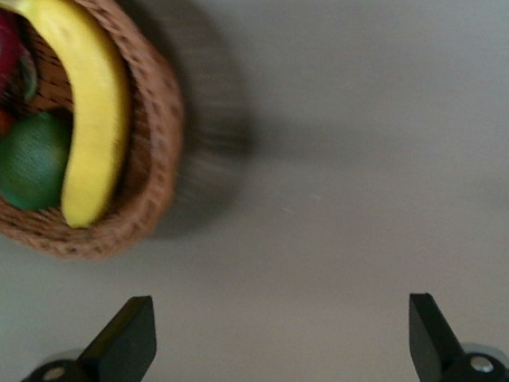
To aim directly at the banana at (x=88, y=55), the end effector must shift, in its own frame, up.
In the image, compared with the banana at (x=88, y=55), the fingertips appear lower.
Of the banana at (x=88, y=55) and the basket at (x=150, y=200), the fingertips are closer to the basket.
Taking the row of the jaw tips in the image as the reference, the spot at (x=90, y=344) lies below it.
